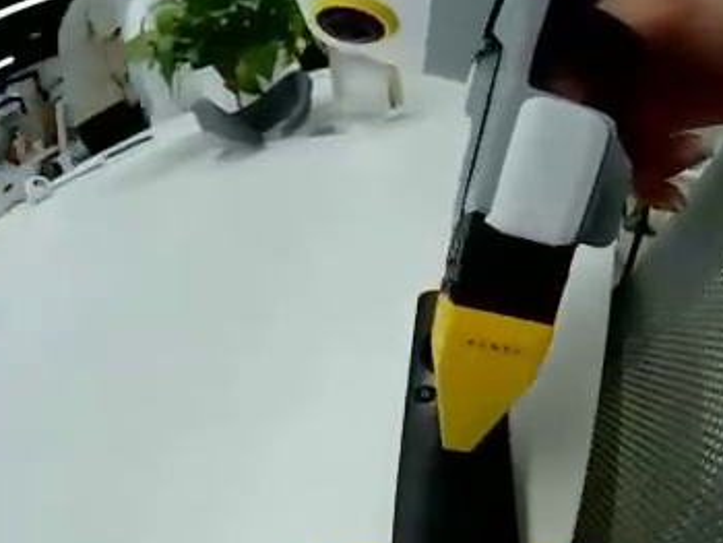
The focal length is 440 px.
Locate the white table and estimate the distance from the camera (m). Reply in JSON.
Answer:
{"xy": [149, 380], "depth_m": 0.210}

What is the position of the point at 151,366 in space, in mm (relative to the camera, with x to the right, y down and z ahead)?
(-119, 47, 220)

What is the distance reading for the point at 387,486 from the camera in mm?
142

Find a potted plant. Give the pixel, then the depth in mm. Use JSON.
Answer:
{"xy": [236, 19], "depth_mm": 534}

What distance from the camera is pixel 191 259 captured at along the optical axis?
0.320 meters

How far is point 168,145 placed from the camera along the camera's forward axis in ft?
2.421

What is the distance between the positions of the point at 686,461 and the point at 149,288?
0.328 meters

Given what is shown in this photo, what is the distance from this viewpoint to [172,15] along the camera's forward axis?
55.0cm

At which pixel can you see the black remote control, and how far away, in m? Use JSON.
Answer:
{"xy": [449, 494], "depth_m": 0.117}

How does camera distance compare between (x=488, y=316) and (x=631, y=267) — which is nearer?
(x=488, y=316)

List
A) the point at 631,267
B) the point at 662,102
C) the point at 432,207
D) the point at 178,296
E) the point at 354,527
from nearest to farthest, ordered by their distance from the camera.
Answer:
the point at 662,102
the point at 354,527
the point at 631,267
the point at 178,296
the point at 432,207

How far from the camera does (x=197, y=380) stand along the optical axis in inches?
8.05

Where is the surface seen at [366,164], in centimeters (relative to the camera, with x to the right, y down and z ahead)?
(0.2, -10.9, 43.7)

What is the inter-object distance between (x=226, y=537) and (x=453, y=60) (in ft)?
0.619

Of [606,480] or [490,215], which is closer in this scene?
[490,215]

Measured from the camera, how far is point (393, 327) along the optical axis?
21.6 centimetres

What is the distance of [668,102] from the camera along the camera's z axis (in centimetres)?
10.4

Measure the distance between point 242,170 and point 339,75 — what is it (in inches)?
8.15

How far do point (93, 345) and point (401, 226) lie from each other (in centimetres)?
22.8

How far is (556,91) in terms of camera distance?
0.278ft
